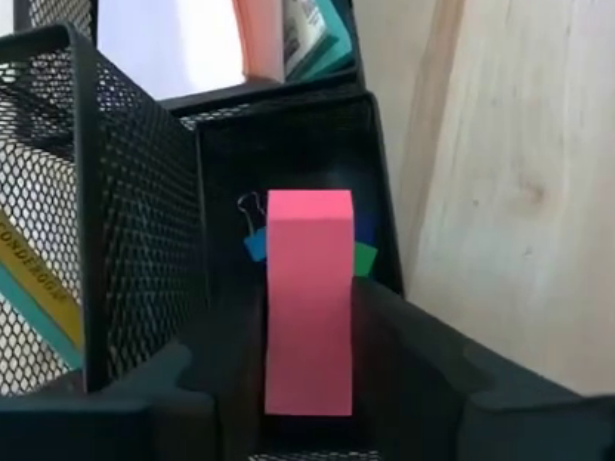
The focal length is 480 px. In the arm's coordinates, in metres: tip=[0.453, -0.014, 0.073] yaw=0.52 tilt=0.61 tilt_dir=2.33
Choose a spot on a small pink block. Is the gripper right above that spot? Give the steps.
Small pink block: pixel (308, 386)
Spot straight below the gripper: (305, 296)
Error right in the image ≈ 0.001 m
Error up in the image ≈ -0.019 m
Image right, in the arm's axes = (cos(yaw), sin(yaw)) = (cos(0.52), sin(0.52)) = (0.868, 0.497)
Image up, in the arm's axes = (-sin(yaw), cos(yaw)) = (-0.497, 0.868)
Move = error right * image right + error up * image up = 0.001 * (0.868, 0.497) + (-0.019) * (-0.497, 0.868) = (0.010, -0.016) m
New position = tip + move = (0.453, -0.014) + (0.010, -0.016) = (0.463, -0.030) m
Length of the move = sqrt(0.010^2 + (-0.016)^2) = 0.019 m
Lined up (within 0.02 m)? 0.019 < 0.02, so yes
